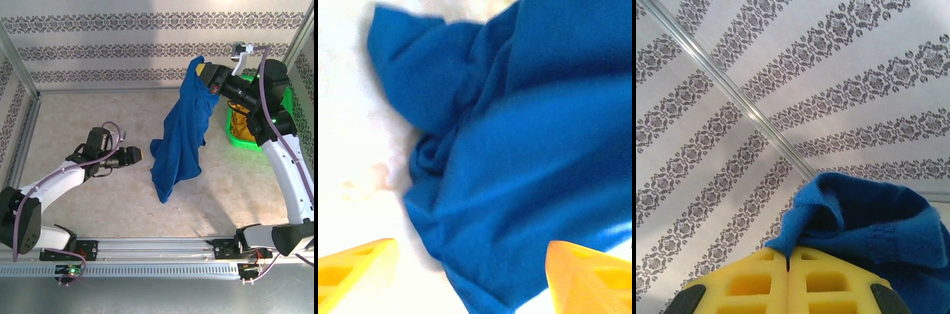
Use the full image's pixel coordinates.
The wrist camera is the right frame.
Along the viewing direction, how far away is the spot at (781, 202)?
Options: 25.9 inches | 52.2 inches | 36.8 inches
36.8 inches
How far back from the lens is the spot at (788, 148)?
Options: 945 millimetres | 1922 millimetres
945 millimetres
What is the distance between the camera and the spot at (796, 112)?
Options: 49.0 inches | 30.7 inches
30.7 inches
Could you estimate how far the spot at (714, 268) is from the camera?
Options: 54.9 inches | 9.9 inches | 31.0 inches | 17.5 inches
31.0 inches
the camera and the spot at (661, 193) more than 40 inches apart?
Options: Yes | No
No
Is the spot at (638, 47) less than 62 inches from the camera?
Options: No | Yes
Yes
